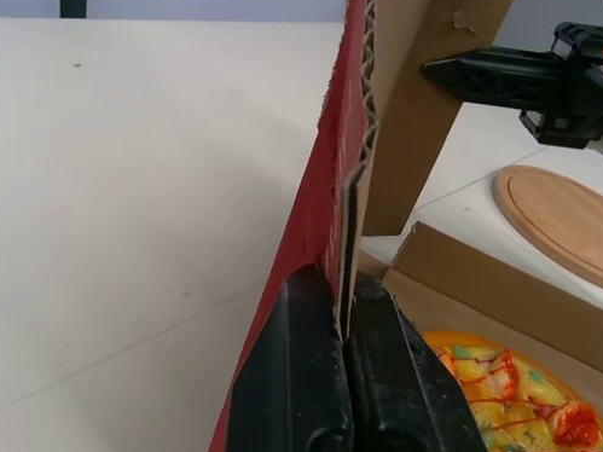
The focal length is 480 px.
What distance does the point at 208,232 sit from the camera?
1.076ft

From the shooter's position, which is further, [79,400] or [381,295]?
[79,400]

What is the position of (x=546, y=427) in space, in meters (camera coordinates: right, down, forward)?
(0.134, 0.110, 0.260)

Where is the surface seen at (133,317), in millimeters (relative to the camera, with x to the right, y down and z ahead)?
(-94, 51, 261)

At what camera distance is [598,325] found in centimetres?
32.8

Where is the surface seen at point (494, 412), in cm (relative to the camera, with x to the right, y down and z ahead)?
(10.6, 10.2, 26.1)

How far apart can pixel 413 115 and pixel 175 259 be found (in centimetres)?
17.2

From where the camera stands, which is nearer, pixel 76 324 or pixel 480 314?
pixel 76 324

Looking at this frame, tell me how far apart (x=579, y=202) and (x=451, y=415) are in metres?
0.577

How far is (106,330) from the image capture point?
0.821 ft

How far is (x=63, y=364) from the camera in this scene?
0.229 metres

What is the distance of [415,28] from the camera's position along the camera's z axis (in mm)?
257

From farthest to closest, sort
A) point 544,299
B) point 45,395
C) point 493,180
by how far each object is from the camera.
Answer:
point 493,180 → point 544,299 → point 45,395

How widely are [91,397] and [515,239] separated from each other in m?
0.402

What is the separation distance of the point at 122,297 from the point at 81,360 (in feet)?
0.145

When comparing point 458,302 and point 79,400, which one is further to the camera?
point 458,302

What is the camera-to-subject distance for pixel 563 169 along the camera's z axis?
65.5cm

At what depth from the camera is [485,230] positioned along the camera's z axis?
46.6cm

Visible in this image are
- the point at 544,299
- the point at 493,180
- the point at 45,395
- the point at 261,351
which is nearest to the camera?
the point at 261,351

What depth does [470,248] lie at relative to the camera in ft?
1.077

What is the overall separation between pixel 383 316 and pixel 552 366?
1.034 feet

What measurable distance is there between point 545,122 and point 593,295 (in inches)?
9.34

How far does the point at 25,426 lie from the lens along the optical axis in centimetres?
20.4
